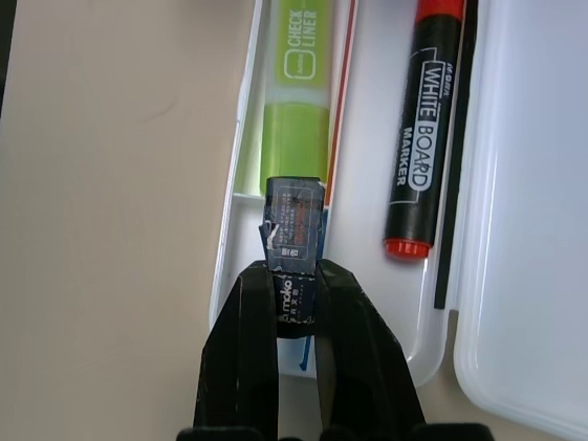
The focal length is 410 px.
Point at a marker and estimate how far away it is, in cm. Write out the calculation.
Position in the image: (429, 89)
Edge pixels: (401, 125), (447, 131)
Size in pixels = sqrt((447 - 401)**2 + (131 - 125)**2) = 46 px
Physical size ~ 1.7 cm
Depth = focal length * physical size / size in pixels = 410 * 1.7 / 46 = 15.2 cm
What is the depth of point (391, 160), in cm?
16.0
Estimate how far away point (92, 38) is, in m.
0.162
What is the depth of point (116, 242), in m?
0.158
